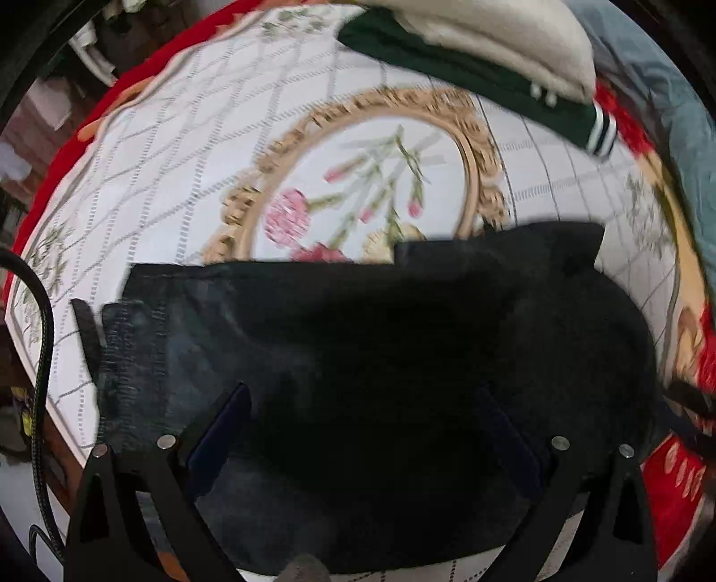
1. Hey, which is nearer the camera, the spot at (131, 345) or the white floral cloth seen at (178, 178)? Format: JSON
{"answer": "spot at (131, 345)"}
2. Please tell me the depth of the spot at (149, 379) as seen from the camera. Give it in inches. Format: JSON
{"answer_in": 5.9}
3. Of the spot at (235, 335) and the spot at (313, 538), which lies nearer to the camera? Format: JSON
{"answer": "spot at (313, 538)"}
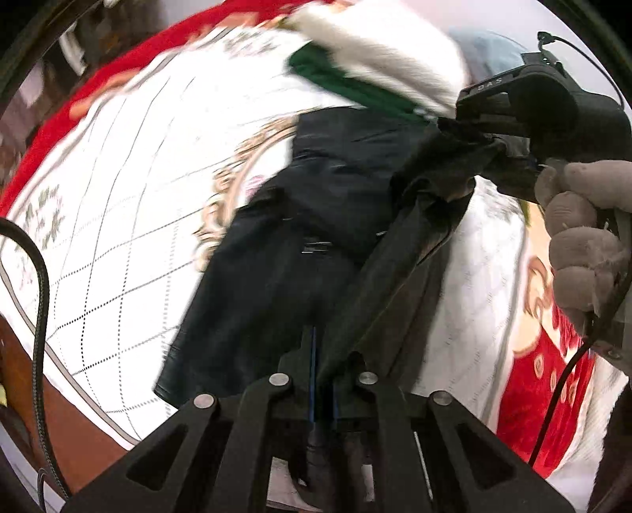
4. Hey, which is nearer the camera, the black leather jacket seen at (316, 205) or the spot at (518, 242)? Format: JSON
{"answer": "black leather jacket seen at (316, 205)"}
5. Please tell me the depth of the spot at (516, 326) as seen from the camera. Give it in inches. Format: JSON
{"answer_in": 12.3}
6. Of the spot at (301, 374) and the spot at (484, 336), which lies nearer to the camera? Format: JSON
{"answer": "spot at (301, 374)"}
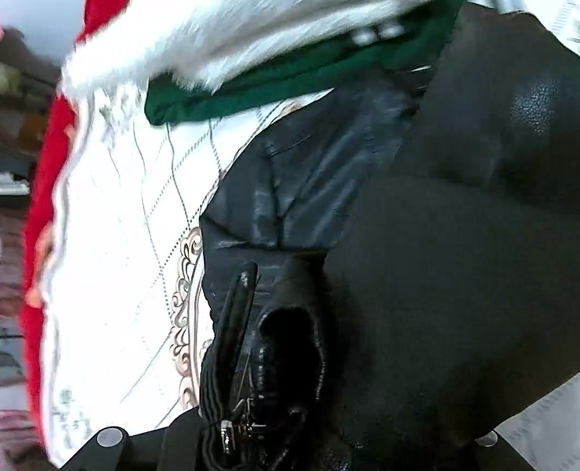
7. Hey, which is nearer the camera, the spot at (399, 8) or the spot at (57, 258)? Format: JSON
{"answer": "spot at (399, 8)"}
8. Please tell me the depth of the spot at (193, 342) as seen from the camera. Give it in inches. Format: JSON
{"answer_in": 9.9}
9. Of the spot at (173, 383) and the spot at (44, 83), which lies nearer to the camera? Format: JSON
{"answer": "spot at (173, 383)"}
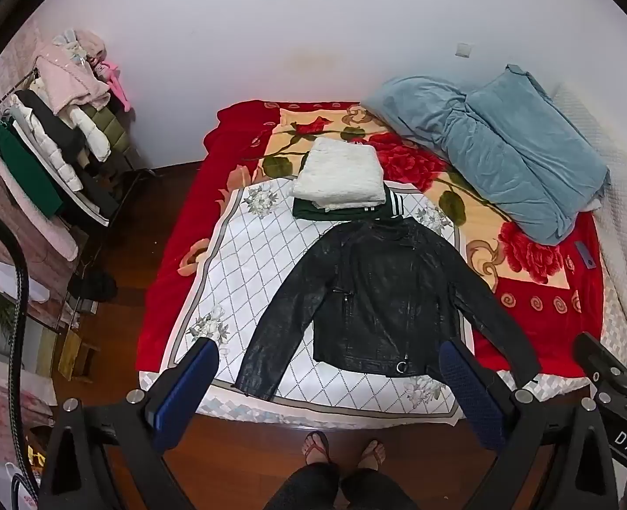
10. Hey, which is nearer the camera, the red rose blanket seen at (540, 314) or the bunched blue quilt seen at (501, 151)? Format: JSON
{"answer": "red rose blanket"}
11. Please tell me the depth of the white diamond-patterned cloth seen at (247, 279) as seen from the camera. Give it in inches. Format: JSON
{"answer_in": 28.7}
12. Of the black leather jacket seen at (383, 296) and the spot at (147, 86), which lies nearer to the camera? Format: JSON
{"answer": "black leather jacket seen at (383, 296)"}
